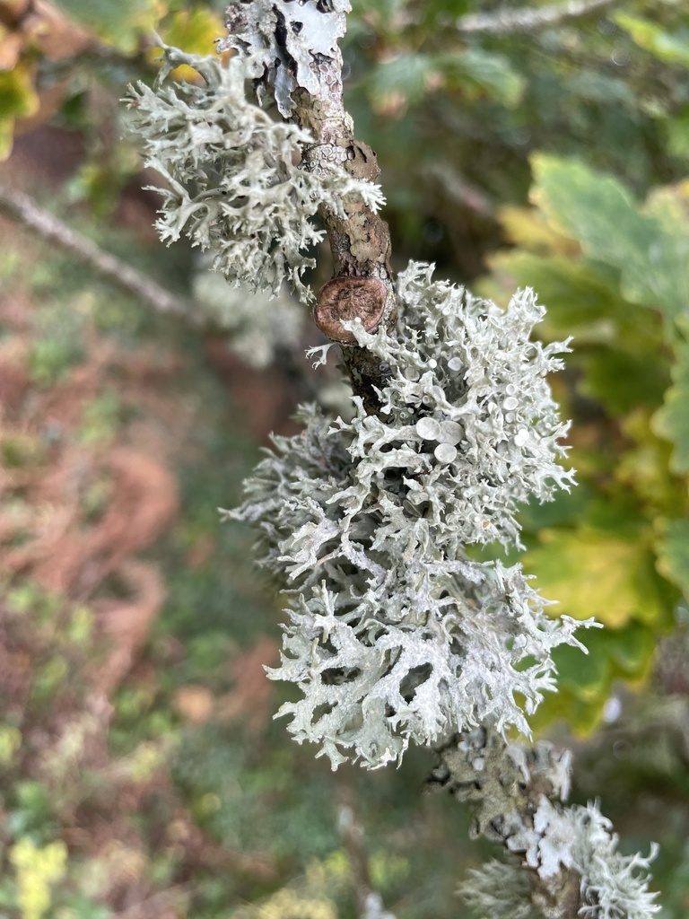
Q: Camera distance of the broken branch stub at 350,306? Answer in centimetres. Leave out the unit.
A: 13.6
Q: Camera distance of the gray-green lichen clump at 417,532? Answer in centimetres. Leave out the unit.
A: 13.8
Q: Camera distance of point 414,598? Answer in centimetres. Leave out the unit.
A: 13.9
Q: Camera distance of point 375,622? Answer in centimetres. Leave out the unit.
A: 13.8
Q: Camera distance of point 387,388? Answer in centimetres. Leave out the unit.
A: 14.0
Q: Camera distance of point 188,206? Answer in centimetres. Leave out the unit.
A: 12.3
